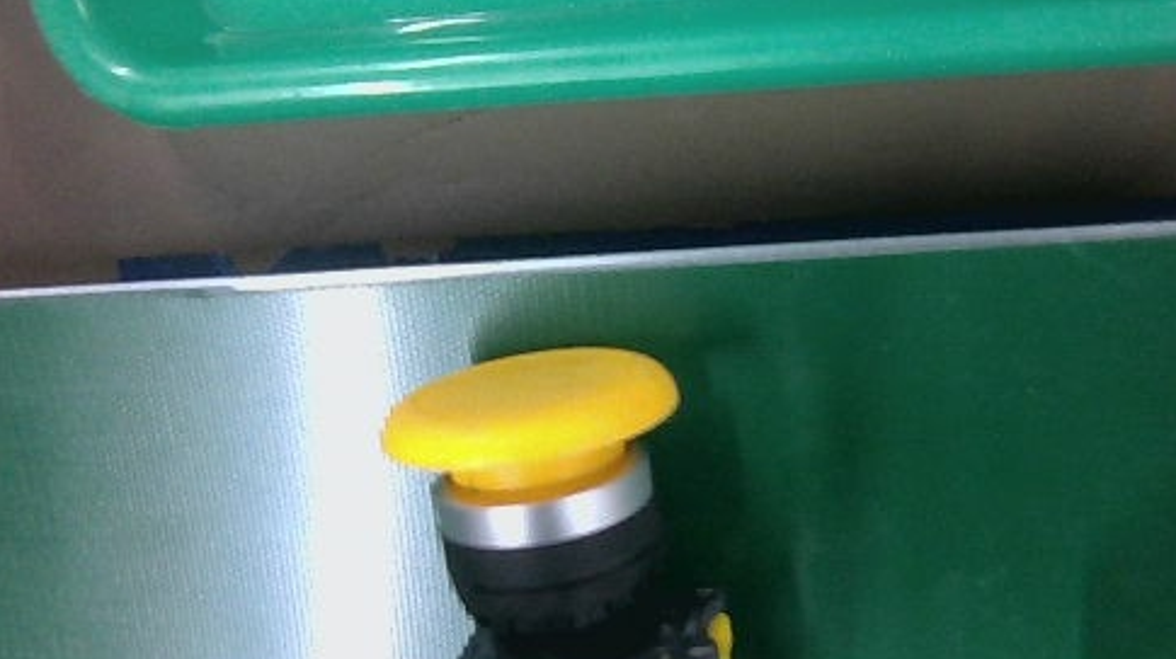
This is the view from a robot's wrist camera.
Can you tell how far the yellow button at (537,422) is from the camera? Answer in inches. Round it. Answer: ~6 in.
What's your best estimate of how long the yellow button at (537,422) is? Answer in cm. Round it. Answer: ~4 cm.
